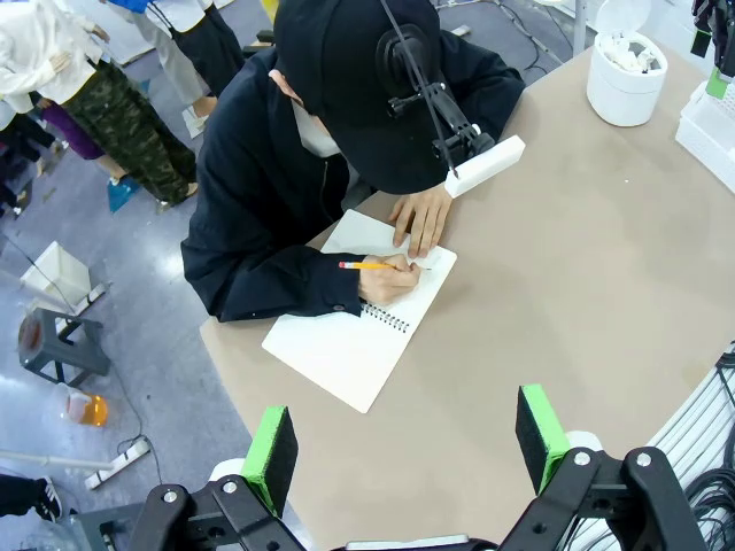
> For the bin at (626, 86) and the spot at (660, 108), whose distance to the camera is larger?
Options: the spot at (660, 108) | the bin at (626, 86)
the spot at (660, 108)
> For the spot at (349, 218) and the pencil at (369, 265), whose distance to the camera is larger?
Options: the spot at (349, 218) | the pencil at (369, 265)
the spot at (349, 218)
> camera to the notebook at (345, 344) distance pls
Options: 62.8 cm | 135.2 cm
62.8 cm
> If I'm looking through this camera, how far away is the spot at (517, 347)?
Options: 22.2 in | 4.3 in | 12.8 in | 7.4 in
22.2 in
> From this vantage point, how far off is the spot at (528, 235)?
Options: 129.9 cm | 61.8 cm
61.8 cm
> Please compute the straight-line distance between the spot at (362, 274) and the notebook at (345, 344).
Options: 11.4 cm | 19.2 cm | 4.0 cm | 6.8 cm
11.4 cm
